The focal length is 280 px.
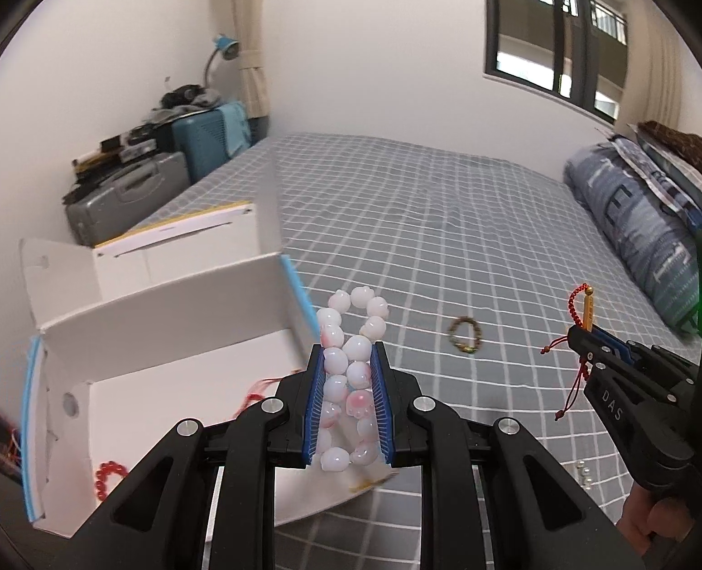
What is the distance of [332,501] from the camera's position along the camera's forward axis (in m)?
0.202

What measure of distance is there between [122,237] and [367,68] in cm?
109.4

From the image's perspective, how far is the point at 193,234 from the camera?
43.7 centimetres

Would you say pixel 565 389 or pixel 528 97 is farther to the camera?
pixel 528 97

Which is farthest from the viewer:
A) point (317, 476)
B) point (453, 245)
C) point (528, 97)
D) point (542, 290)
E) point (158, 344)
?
point (528, 97)

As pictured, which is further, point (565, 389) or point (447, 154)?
point (447, 154)

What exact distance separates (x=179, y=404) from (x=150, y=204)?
0.745m

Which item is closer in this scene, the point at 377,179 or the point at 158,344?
the point at 158,344

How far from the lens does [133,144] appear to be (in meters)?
0.671

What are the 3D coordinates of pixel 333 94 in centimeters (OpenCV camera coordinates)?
(-7.5, -83.5, 101.3)

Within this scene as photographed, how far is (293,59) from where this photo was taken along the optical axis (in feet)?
3.024

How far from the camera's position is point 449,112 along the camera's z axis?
948mm

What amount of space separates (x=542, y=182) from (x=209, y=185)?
1.273 meters

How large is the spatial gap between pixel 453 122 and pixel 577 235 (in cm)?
67.2

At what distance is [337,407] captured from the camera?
10.5 cm

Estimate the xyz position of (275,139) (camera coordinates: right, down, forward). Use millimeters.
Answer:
(-338, -661, 1103)

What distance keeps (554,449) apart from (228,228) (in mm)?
603

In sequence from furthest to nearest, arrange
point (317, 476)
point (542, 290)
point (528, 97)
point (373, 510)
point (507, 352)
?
point (528, 97), point (542, 290), point (507, 352), point (317, 476), point (373, 510)

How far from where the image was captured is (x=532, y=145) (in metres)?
0.908

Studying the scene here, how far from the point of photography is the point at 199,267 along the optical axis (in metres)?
0.443

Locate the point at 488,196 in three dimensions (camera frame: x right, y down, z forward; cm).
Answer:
(45.5, -29.4, 81.3)

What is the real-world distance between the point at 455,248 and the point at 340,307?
1.634 ft

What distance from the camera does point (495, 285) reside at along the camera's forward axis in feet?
1.529
